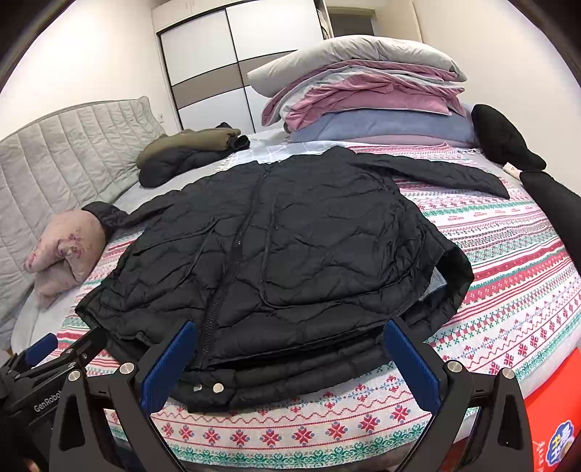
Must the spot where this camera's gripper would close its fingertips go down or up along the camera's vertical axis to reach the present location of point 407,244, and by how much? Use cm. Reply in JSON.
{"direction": "up", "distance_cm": 4.2}

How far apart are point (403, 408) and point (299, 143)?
843 mm

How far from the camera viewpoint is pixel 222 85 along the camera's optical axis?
5.087ft

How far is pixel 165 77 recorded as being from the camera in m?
1.349

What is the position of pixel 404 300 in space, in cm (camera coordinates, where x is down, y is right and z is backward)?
(4.9, 10.4, -19.2)

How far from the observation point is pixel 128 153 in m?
0.886

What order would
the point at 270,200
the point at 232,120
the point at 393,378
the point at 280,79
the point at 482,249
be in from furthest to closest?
the point at 232,120, the point at 280,79, the point at 270,200, the point at 482,249, the point at 393,378

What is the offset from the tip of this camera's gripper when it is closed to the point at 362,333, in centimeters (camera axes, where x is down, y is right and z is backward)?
(3.7, 5.8, -5.0)

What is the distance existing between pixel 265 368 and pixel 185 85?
2.287 m

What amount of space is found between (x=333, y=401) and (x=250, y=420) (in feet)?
0.262

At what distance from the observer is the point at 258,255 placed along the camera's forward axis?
10.66 inches

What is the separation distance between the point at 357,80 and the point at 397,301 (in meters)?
0.773

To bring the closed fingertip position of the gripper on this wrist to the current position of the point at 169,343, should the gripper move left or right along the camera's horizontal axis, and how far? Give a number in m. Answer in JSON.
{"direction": "left", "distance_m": 0.058}

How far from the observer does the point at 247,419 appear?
0.163 metres

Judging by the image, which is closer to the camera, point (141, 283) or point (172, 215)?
point (141, 283)

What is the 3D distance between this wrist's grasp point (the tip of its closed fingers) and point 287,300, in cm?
8.5

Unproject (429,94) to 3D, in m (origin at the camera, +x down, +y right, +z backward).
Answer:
(-0.579, 0.508, -0.585)

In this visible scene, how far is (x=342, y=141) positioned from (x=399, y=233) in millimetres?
614

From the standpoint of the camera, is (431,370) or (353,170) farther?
(353,170)

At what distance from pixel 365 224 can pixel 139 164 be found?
3.750 feet

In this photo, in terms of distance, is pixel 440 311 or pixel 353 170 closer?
pixel 440 311

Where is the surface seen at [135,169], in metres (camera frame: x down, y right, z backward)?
(-0.433, -0.862, -0.940)

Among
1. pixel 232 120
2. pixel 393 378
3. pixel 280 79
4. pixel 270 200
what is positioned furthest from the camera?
pixel 232 120

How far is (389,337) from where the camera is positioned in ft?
0.335

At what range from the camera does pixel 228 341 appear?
0.184 m

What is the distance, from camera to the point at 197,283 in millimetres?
241

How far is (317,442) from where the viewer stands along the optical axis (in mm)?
139
